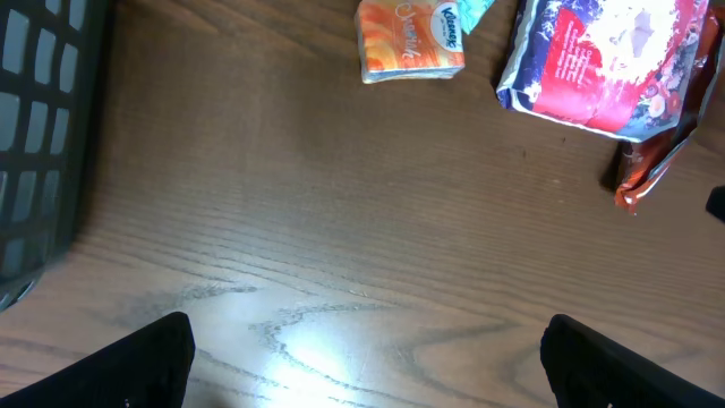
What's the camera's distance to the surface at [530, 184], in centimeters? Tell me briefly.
Maybe 31.0cm.
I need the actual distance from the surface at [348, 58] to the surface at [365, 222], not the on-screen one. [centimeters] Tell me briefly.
Roughly 12.8cm.
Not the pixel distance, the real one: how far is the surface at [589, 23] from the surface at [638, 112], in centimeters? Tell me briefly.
7.3cm
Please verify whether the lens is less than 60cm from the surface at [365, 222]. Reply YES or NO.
YES
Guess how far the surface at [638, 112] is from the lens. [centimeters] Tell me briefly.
25.8cm.
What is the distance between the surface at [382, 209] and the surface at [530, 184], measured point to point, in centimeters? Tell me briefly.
Around 12.9cm.
